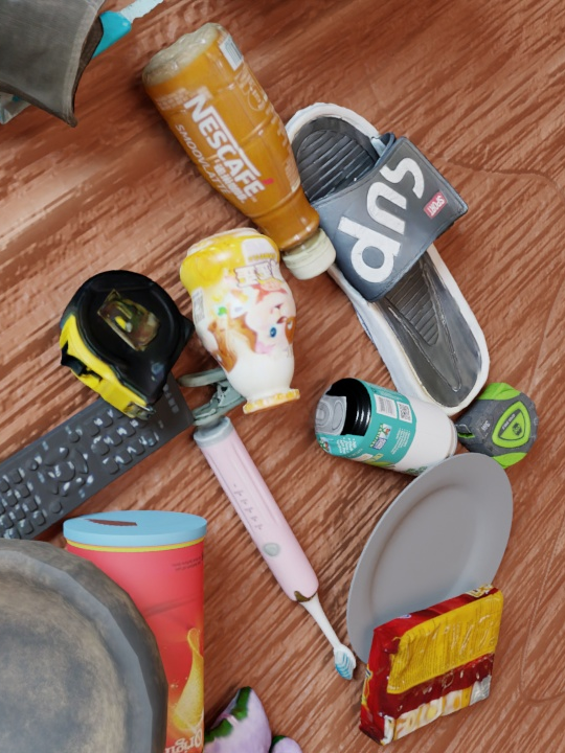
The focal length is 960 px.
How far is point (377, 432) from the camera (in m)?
0.651
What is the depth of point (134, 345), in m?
0.522
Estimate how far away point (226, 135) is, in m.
0.565
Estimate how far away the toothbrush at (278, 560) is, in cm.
64.5
